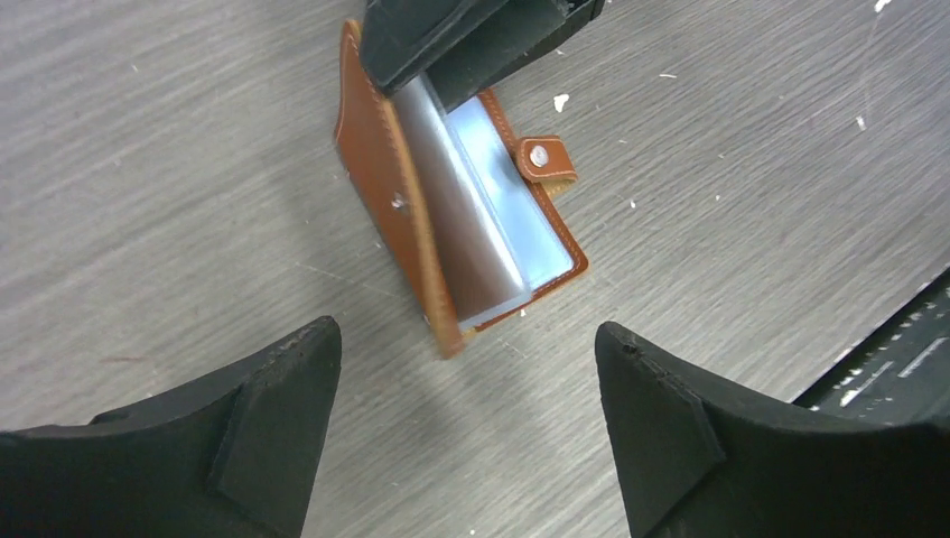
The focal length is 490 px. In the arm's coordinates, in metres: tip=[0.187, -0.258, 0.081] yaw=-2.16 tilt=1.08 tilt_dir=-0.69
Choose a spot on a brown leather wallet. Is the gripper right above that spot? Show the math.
Brown leather wallet: at (371, 140)
Going straight down, the gripper lands at: (440, 342)
Offset right in the picture ≈ -0.032 m
Offset up in the picture ≈ 0.070 m
Picture right, in the arm's axes = (cos(yaw), sin(yaw)) = (cos(-2.16), sin(-2.16)) = (-0.556, -0.831)
Picture up, in the arm's axes = (-sin(yaw), cos(yaw)) = (0.831, -0.556)
Move = offset right × picture right + offset up × picture up = -0.032 × (-0.556, -0.831) + 0.070 × (0.831, -0.556) = (0.076, -0.012) m
Target = tip + move = (0.187, -0.258) + (0.076, -0.012) = (0.263, -0.270) m
Distance to move = √(0.076² + (-0.012)²) = 0.077 m
Lined up (within 0.02 m)? 0.077 ≥ 0.02, so no
